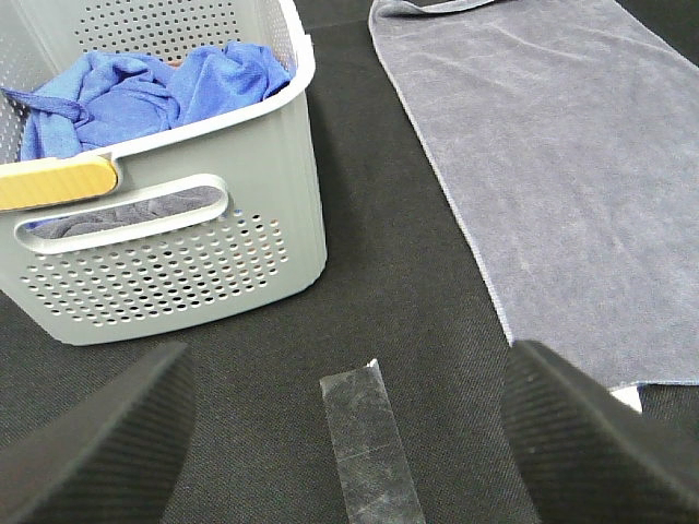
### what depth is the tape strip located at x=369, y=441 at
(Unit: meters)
Around 0.354m

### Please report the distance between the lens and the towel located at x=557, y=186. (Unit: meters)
Around 0.488m

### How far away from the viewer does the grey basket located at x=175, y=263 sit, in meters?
Around 0.360m

